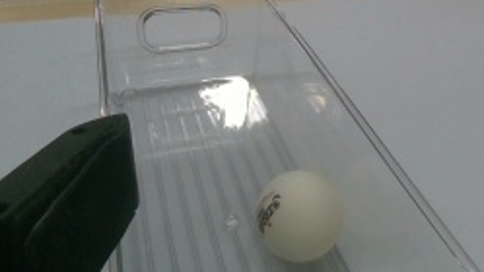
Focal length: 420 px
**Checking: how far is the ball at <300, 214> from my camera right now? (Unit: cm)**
The camera is 17.8 centimeters from the ball at <300, 214>.

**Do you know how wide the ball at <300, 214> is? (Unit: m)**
Something like 0.038 meters.

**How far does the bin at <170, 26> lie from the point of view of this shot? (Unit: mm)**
Its depth is about 360 millimeters.

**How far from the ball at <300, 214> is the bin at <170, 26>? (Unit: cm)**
Just about 23.9 centimeters.

